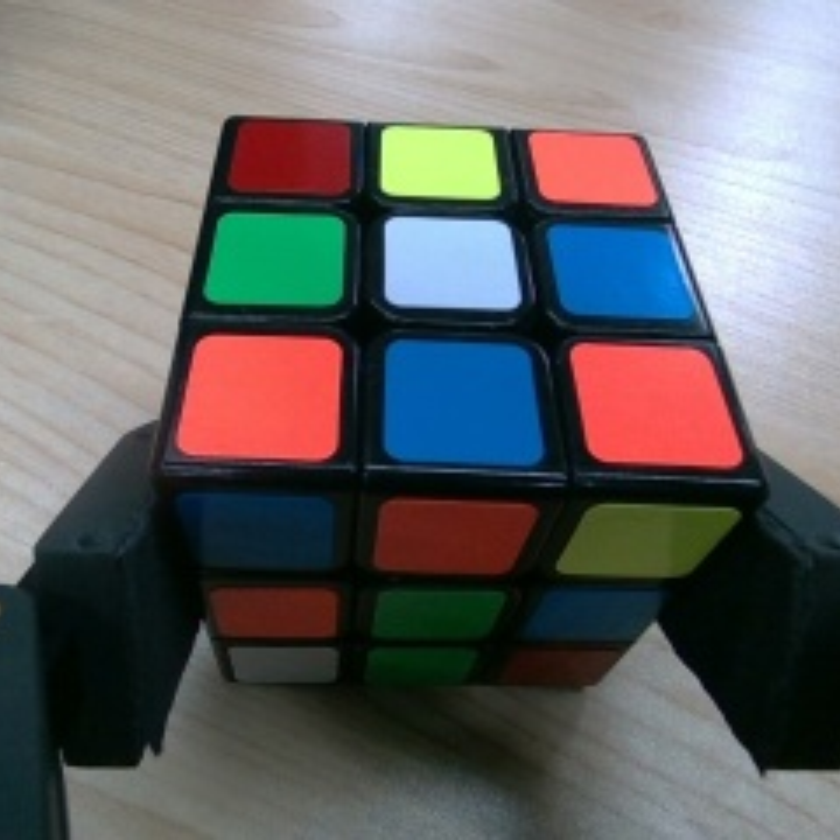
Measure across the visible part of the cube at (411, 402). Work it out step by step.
Real size ≈ 5.2 cm
Edge pixels: (166, 399), (737, 406)
Size in pixels = √((737 − 166)² + (406 − 399)²) = 571 px
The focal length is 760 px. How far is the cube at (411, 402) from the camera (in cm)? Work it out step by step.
Distance = focal length × real size ÷ size in pixels = 760 × 5.2 ÷ 571 = 6.9 cm
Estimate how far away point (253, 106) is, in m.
0.200
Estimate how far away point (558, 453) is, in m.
0.065
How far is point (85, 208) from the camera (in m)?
0.172
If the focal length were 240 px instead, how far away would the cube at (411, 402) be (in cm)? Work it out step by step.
Distance = focal length × real size ÷ size in pixels = 240 × 5.2 ÷ 571 = 2.2 cm
